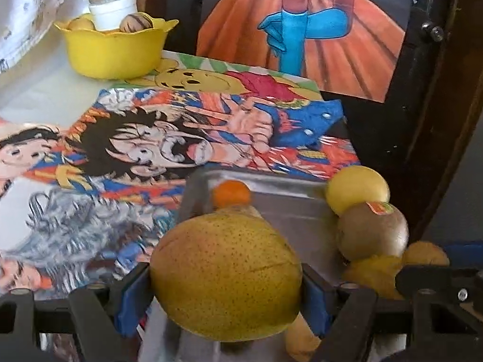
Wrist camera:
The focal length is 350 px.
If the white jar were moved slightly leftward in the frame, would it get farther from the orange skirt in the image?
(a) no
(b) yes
b

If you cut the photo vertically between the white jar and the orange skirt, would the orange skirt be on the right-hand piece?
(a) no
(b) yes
b

